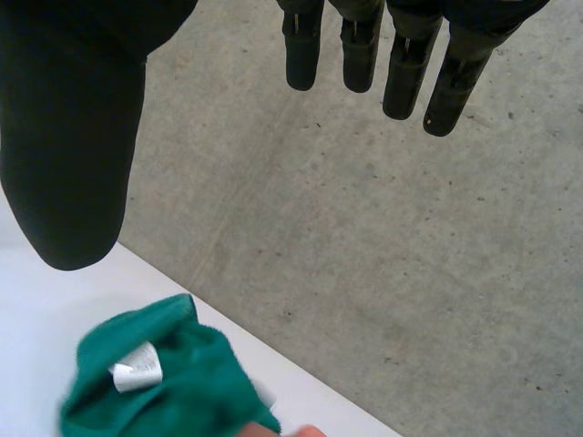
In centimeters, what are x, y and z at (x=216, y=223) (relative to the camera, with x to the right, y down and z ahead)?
(-14.9, 1.6, 74.3)

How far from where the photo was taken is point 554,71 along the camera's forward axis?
0.61m

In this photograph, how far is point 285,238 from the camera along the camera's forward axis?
2.333 ft

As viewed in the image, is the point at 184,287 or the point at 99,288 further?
the point at 184,287

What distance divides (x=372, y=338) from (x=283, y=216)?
28.6cm

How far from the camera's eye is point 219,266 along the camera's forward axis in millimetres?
742

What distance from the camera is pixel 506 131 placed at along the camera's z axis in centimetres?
62.3

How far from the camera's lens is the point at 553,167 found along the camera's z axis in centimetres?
60.7

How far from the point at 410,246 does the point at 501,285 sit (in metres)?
0.17

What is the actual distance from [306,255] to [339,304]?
0.370 ft

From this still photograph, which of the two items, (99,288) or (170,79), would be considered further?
(170,79)

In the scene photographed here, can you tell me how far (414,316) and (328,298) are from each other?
0.530 ft

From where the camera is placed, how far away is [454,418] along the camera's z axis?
2.108 ft

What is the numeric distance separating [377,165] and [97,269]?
1.794 ft

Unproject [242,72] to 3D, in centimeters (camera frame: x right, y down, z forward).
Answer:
(-9.3, -29.2, 72.9)

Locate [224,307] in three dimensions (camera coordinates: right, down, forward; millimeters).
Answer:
(-131, 189, 739)

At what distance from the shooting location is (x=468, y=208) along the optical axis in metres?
0.64

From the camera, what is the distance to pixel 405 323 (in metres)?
0.66

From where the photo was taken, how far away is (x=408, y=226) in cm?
66.0

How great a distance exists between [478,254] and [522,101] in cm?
27.7
